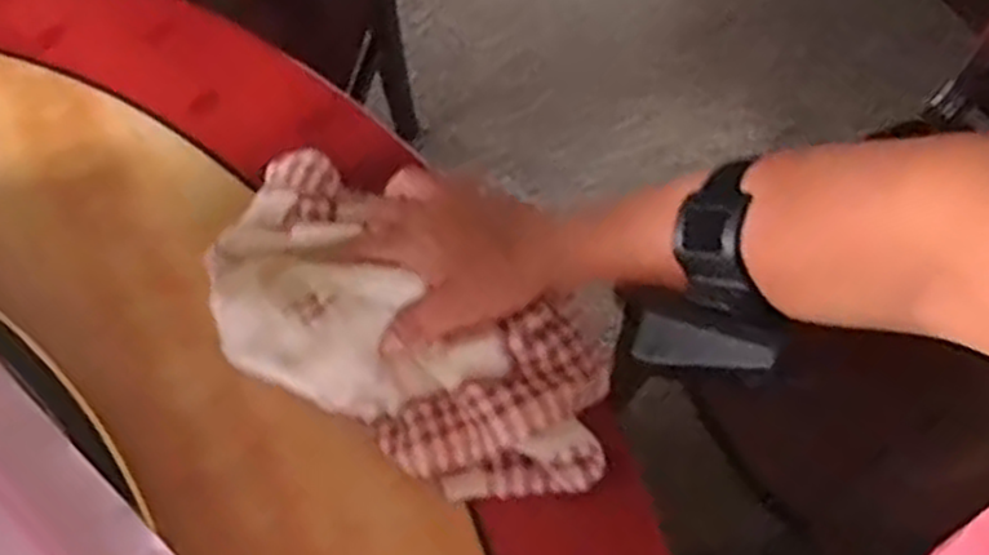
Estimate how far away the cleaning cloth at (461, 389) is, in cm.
52.6
